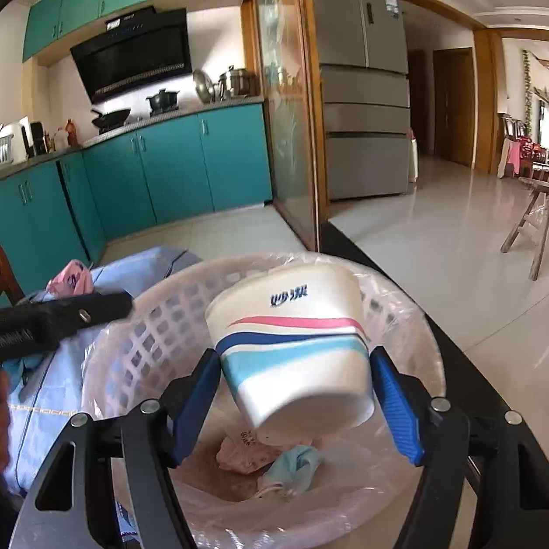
To reach the pink plastic bag @ [71, 273], the pink wrapper would have to move horizontally in the image, toward the left.
If the robot picked up the fridge @ [362, 109], it would carry it to the pink wrapper by moving it to the left in the frame.
Toward the white paper bowl @ [297, 350], the pink wrapper must move in the image in this vertical direction: up.
the depth move for the pink plastic bag @ [71, 273] to reach the fridge @ [362, 109], relative to the camera, is farther
Moving the pale pink lattice basket @ [161, 289] over to the pink plastic bag @ [71, 273] requires a horizontal shift in the frame to the left.
Considering only the image's vertical axis, the way the fridge @ [362, 109] lies from the pink wrapper is up.
